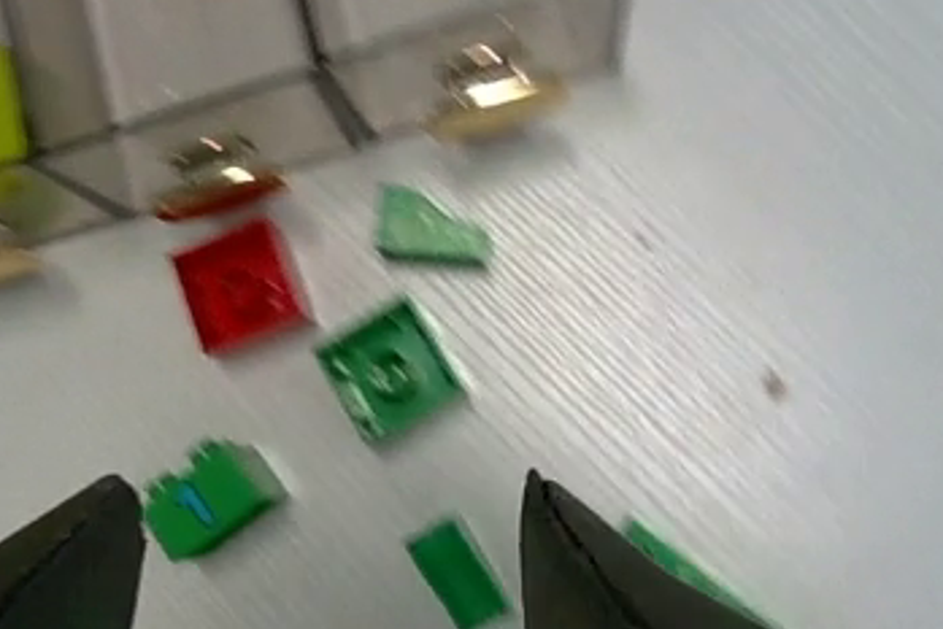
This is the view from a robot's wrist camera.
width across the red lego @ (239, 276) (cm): 3
